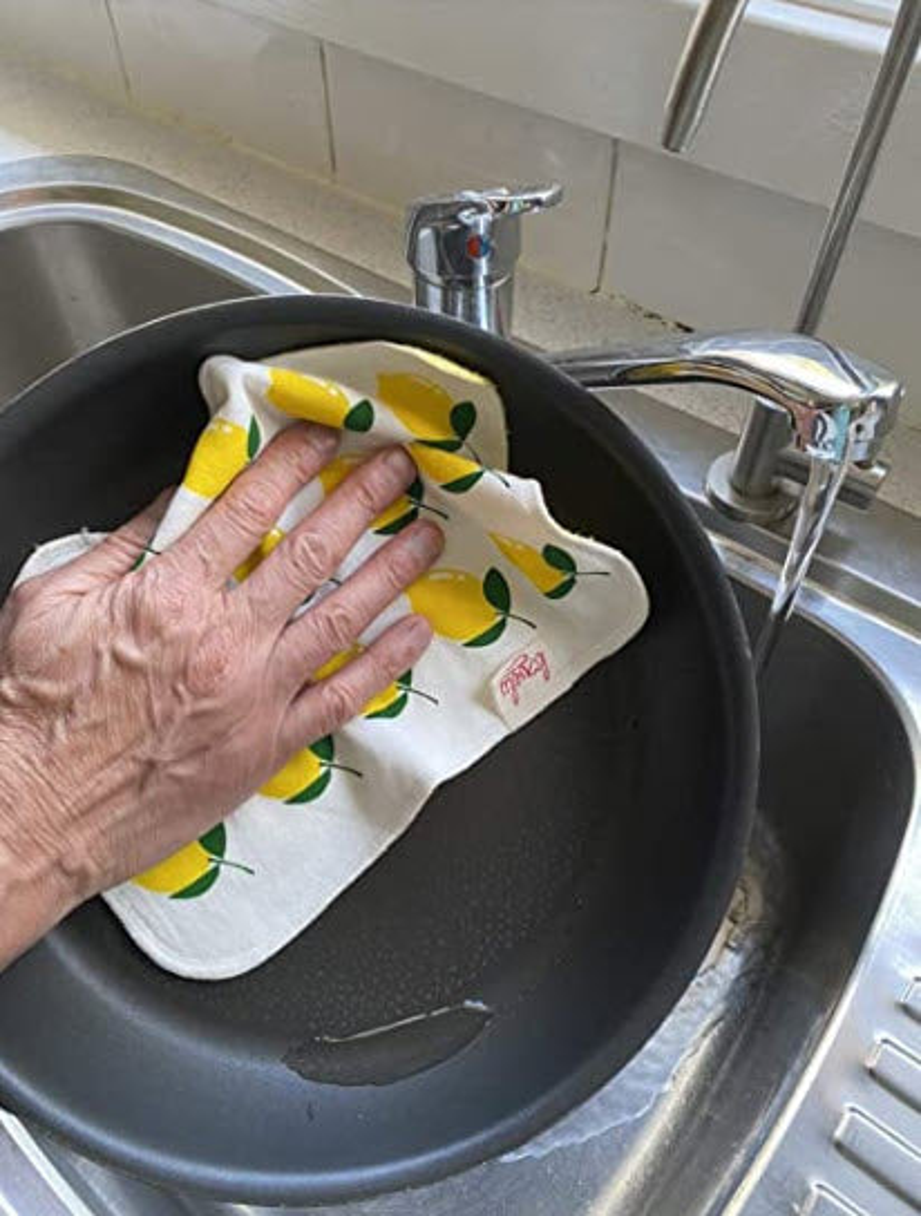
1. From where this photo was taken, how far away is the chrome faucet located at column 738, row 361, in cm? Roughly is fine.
~65 cm
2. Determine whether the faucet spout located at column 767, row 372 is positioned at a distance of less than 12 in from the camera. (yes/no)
No
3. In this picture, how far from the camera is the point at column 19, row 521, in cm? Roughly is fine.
~72 cm
